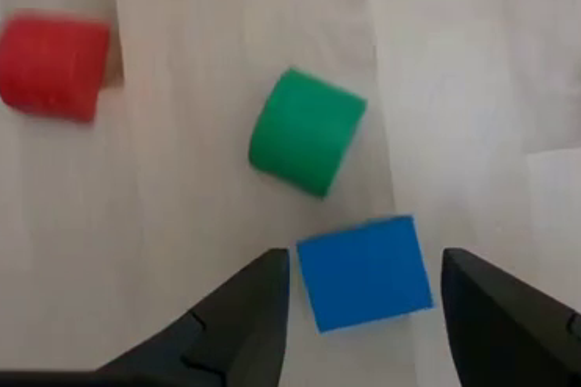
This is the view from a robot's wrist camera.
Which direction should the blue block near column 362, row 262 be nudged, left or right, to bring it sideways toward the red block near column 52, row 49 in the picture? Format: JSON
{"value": "left"}
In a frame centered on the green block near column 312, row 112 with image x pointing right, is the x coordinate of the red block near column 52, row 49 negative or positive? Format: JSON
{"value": "negative"}
